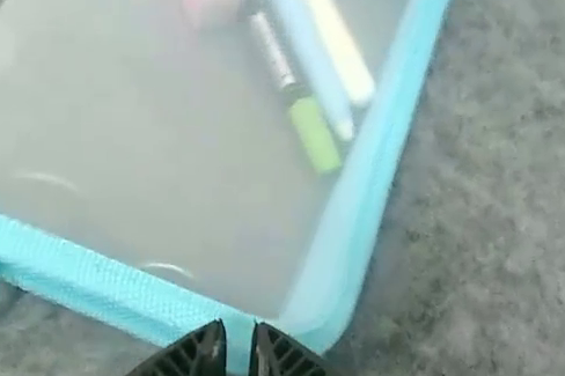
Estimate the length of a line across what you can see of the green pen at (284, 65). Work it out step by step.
Physical span ≈ 6.6 cm
Endpoints: (259, 9), (331, 170)
Span in pixels = √((331 − 259)² + (170 − 9)²) = 176 px
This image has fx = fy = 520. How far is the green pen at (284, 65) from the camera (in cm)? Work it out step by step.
Distance from the camera = focal length × physical span ÷ span in pixels = 520 × 6.6 ÷ 176 = 19.5 cm
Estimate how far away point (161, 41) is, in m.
0.177
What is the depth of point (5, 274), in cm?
14.0
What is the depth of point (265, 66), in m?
0.185
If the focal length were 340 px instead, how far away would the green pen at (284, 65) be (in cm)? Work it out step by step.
Distance from the camera = focal length × physical span ÷ span in pixels = 340 × 6.6 ÷ 176 = 12.8 cm
